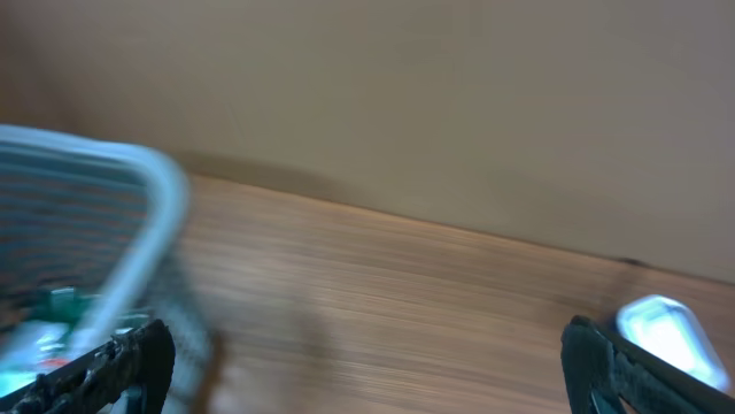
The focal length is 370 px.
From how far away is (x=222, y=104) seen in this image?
1.679 ft

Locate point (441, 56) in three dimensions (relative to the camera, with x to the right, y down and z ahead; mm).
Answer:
(77, -158, 391)

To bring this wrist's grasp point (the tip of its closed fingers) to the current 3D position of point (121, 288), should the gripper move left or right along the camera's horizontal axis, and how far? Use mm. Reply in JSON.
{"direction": "left", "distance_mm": 154}

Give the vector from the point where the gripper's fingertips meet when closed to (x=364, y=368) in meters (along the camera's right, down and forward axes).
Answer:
(-0.004, 0.172, 0.381)

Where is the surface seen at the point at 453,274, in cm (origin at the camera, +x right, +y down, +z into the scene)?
(12.8, 10.0, 56.5)

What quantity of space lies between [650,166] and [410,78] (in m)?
0.305

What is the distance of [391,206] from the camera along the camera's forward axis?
1.997 feet

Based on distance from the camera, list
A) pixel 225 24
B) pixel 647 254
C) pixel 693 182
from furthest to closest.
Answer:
pixel 647 254, pixel 693 182, pixel 225 24

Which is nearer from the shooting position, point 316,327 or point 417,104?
point 417,104

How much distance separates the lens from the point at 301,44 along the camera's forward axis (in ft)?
1.359

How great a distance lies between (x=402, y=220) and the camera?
2.036 feet

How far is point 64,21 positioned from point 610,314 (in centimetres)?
83.0

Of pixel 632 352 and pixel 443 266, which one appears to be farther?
pixel 443 266

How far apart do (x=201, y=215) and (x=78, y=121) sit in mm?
258

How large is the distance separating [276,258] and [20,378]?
305 mm

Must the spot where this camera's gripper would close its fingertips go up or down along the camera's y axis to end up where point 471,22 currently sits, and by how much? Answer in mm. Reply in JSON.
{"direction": "up", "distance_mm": 212}

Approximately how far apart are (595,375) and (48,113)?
2.620 ft

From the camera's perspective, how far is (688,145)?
16.06 inches

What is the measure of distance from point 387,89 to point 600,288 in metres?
0.438

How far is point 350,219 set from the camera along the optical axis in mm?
618

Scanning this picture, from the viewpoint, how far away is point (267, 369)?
469 millimetres

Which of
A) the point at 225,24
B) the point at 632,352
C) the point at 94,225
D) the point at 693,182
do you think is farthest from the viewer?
the point at 693,182

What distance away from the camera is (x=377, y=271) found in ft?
1.845

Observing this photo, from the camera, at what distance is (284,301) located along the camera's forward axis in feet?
1.727

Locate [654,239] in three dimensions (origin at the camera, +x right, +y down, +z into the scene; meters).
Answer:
(0.418, 0.047, 0.540)

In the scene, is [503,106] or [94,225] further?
[503,106]

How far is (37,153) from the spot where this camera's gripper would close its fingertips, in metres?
0.346
